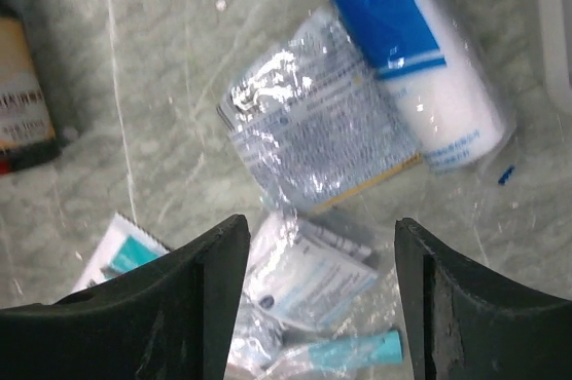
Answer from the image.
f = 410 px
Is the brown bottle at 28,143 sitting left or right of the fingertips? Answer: left
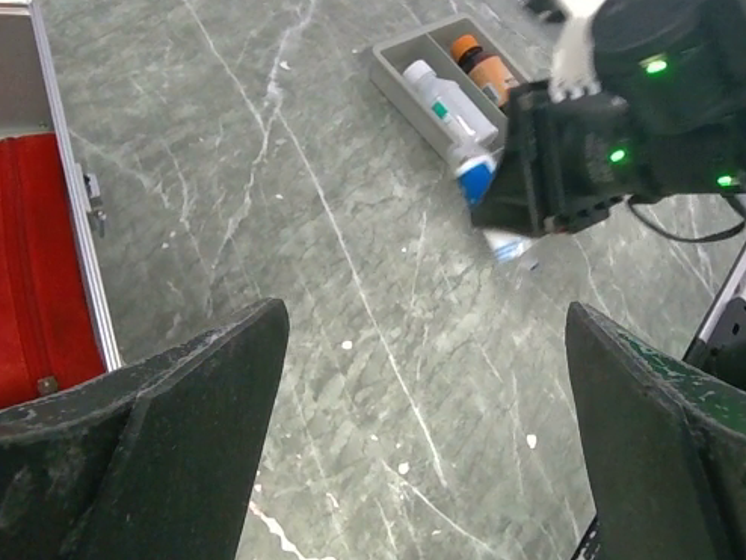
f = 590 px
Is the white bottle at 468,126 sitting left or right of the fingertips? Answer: right
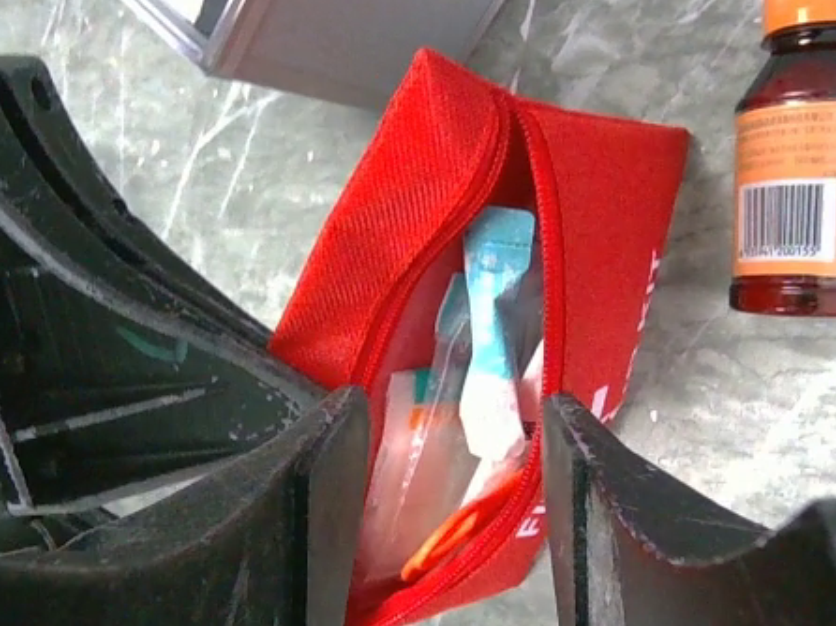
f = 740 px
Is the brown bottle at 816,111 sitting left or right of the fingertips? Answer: right
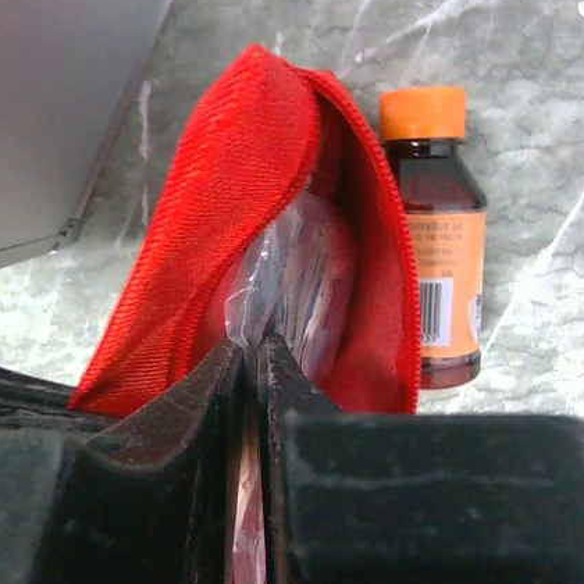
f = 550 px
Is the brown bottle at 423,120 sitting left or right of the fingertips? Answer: right
